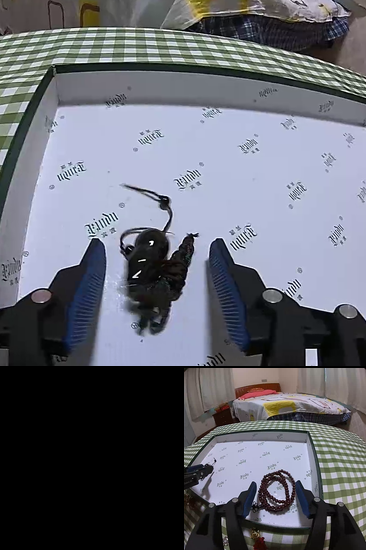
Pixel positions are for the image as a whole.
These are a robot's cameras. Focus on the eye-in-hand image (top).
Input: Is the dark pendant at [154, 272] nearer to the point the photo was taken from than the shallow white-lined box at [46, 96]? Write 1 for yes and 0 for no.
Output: 1
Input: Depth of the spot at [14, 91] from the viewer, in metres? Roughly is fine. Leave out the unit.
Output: 0.20
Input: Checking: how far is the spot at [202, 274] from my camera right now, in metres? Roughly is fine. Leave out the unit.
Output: 0.13
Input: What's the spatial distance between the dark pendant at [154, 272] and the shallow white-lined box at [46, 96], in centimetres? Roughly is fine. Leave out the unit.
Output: 14
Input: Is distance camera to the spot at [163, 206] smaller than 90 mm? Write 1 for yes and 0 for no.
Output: 0
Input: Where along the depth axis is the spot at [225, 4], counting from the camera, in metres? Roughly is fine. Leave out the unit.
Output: 0.43
